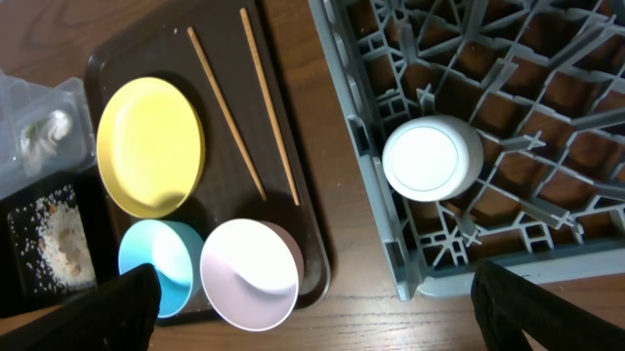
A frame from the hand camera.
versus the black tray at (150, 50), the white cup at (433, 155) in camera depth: closer
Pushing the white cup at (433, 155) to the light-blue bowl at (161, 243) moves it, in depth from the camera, farther
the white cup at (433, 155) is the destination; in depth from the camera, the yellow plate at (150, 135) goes closer
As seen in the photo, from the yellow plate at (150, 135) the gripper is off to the right.
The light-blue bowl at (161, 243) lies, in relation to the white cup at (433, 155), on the left side of it in the image.
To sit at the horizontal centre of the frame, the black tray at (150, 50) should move right.
